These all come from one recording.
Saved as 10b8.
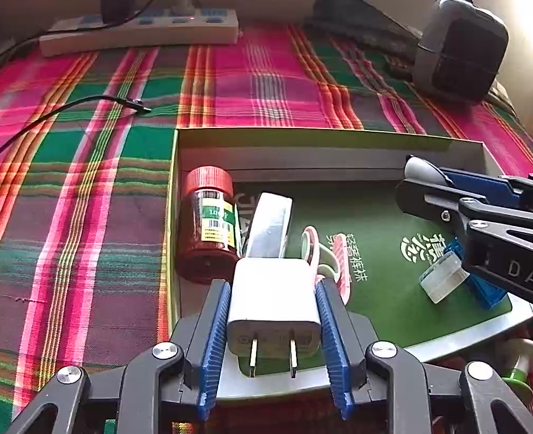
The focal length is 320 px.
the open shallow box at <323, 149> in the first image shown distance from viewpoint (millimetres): 210
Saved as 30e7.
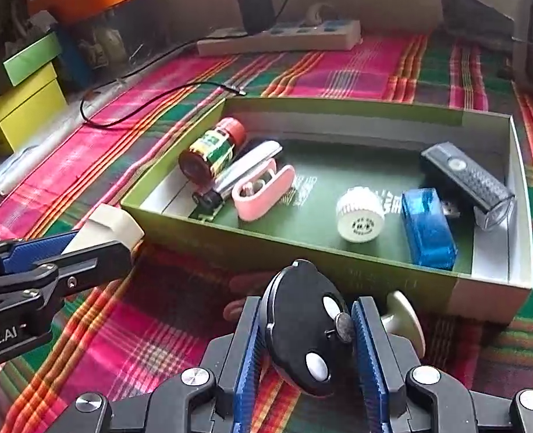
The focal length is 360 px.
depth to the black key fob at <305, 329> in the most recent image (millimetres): 106
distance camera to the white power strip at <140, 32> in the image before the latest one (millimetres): 314
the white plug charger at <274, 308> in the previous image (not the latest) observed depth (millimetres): 104
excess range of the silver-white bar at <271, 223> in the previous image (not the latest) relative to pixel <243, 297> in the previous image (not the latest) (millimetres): 67
